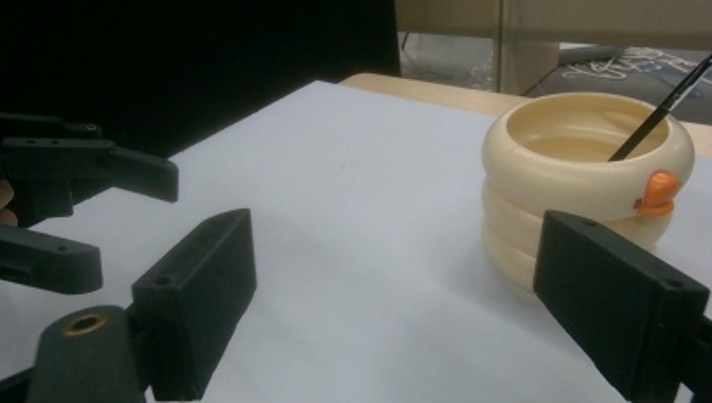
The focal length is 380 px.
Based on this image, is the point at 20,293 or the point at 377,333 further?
the point at 20,293

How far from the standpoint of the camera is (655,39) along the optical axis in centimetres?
125.4

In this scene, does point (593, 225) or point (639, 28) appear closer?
point (593, 225)

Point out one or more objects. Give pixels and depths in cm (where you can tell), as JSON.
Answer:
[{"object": "stick", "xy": [669, 102]}, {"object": "cup", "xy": [572, 181], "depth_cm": 18.1}]

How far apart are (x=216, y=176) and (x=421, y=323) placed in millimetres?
307

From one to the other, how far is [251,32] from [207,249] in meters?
1.045

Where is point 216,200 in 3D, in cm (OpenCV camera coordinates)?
(-14.7, -0.1, 40.3)

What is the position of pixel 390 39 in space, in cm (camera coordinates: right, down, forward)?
(12.1, -57.3, 134.4)

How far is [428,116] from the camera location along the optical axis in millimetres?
462

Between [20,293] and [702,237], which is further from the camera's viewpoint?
[20,293]

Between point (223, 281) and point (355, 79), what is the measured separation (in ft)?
2.068

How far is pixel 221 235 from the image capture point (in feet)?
0.261

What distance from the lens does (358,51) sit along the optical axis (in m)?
1.351

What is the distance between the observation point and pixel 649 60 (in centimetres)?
186.2

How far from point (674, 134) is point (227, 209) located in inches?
13.97

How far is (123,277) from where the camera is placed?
1.093 feet

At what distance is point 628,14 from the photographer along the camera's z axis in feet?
4.135

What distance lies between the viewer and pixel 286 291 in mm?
287
